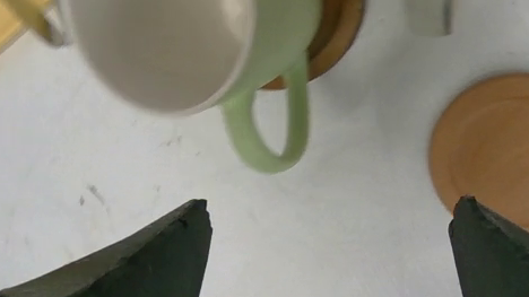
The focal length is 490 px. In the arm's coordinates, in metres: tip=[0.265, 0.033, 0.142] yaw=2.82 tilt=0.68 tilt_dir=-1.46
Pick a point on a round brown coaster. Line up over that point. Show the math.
Round brown coaster: at (521, 141)
Going straight down, the gripper lands at: (408, 122)
Error right in the picture ≈ 0.059 m
Error up in the picture ≈ -0.006 m
Picture right, in the arm's axes = (cos(yaw), sin(yaw)) = (cos(2.82), sin(2.82)) = (-0.949, 0.316)
Picture up, in the arm's axes = (-sin(yaw), cos(yaw)) = (-0.316, -0.949)
Move = error right × picture right + error up × picture up = 0.059 × (-0.949, 0.316) + (-0.006) × (-0.316, -0.949) = (-0.054, 0.024) m
Target = tip + move = (0.265, 0.033) + (-0.054, 0.024) = (0.211, 0.057) m
Distance to move = √((-0.054)² + 0.024²) = 0.059 m
Lined up before moving (within 0.02 m)? 0.059 ≥ 0.02, so no
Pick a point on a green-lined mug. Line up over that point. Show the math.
Green-lined mug: at (188, 0)
Going straight down, the gripper lands at: (408, 122)
Error right in the picture ≈ -0.106 m
Error up in the picture ≈ 0.064 m
Picture right, in the arm's axes = (cos(yaw), sin(yaw)) = (cos(2.82), sin(2.82)) = (-0.949, 0.316)
Picture up, in the arm's axes = (-sin(yaw), cos(yaw)) = (-0.316, -0.949)
Move = error right × picture right + error up × picture up = -0.106 × (-0.949, 0.316) + 0.064 × (-0.316, -0.949) = (0.080, -0.094) m
Target = tip + move = (0.265, 0.033) + (0.080, -0.094) = (0.345, -0.061) m
Distance to move = √(0.080² + (-0.094)²) = 0.123 m
Lined up before moving (within 0.02 m)? 0.123 ≥ 0.02, so no
